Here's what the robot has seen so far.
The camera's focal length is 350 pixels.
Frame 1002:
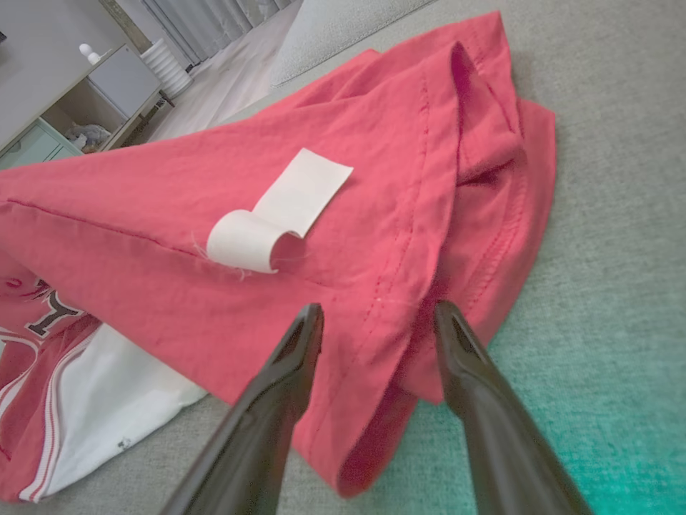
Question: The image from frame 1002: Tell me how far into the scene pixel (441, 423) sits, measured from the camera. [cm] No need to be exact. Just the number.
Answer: 9

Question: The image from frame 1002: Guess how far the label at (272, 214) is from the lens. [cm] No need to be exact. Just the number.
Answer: 14

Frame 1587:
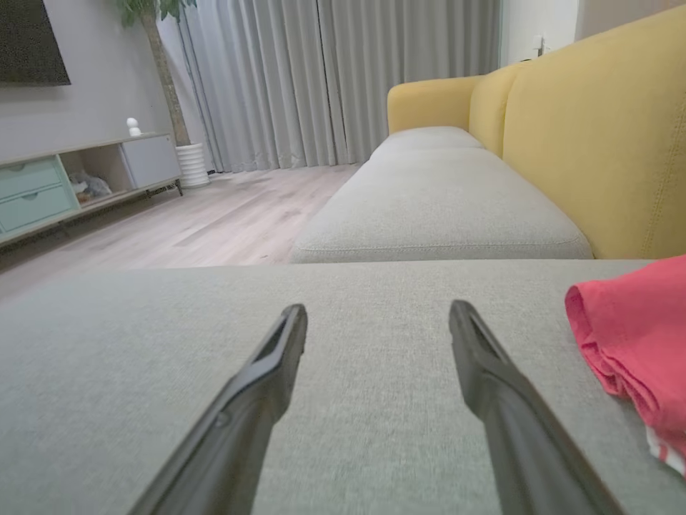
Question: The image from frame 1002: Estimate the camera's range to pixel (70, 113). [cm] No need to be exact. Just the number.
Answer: 247

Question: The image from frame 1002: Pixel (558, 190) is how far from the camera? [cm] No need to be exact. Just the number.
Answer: 11

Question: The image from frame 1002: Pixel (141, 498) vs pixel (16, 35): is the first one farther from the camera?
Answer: Nope.

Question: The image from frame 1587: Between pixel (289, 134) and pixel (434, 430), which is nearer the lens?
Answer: pixel (434, 430)

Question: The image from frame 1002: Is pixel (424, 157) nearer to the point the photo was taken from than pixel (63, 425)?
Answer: Yep.

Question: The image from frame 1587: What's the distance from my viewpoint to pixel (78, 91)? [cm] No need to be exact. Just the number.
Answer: 256

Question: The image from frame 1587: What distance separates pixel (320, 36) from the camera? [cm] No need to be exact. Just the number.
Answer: 337

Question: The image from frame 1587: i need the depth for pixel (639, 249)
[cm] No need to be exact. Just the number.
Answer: 49

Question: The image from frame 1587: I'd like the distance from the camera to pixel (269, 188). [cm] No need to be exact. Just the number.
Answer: 297

